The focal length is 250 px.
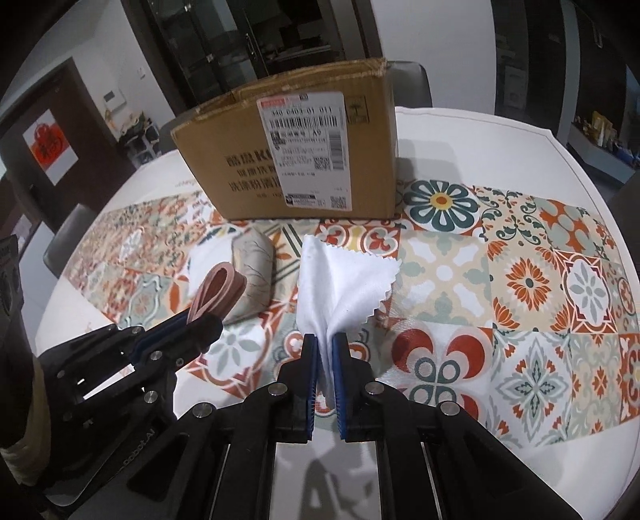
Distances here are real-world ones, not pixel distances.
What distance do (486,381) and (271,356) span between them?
17.4 cm

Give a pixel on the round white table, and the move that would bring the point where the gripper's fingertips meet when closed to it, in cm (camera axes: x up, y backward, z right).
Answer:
(500, 132), offset (30.8, -18.9, 33.3)

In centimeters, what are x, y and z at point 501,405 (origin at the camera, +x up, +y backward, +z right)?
(-9.5, -12.7, 13.0)

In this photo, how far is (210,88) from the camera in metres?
1.248

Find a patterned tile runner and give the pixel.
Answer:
(540, 280)

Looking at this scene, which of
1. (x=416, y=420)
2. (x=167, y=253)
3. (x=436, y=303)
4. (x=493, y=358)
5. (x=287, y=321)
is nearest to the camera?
(x=416, y=420)

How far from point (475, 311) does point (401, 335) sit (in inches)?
2.60

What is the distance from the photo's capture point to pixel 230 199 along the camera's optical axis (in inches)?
10.82

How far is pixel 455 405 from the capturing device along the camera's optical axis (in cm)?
6.5

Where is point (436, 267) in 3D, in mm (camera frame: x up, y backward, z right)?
(7, -205, 101)

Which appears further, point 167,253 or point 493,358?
point 167,253

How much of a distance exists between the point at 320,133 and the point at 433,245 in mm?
144

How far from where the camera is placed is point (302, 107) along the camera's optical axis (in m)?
0.159

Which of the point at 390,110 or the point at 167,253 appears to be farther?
the point at 167,253

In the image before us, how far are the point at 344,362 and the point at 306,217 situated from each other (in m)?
0.209

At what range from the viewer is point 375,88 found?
13.4 cm

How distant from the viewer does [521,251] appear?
0.188 m

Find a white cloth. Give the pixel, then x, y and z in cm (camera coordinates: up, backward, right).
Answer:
(340, 280), at (-0.3, -13.2, 0.9)

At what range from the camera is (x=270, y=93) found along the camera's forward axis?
153mm

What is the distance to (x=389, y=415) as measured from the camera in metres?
0.065
